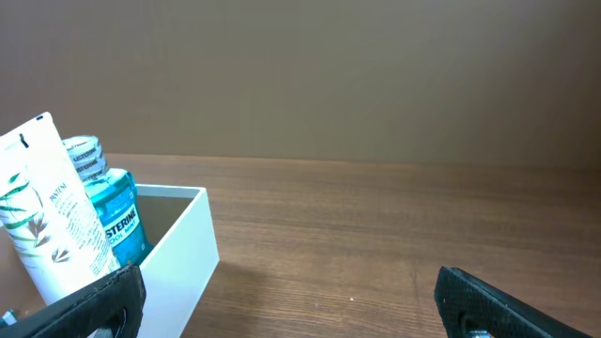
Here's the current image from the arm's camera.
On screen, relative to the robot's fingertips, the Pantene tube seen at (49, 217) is higher.
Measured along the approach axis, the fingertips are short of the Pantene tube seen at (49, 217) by 7 centimeters.
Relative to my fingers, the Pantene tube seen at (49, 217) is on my left.
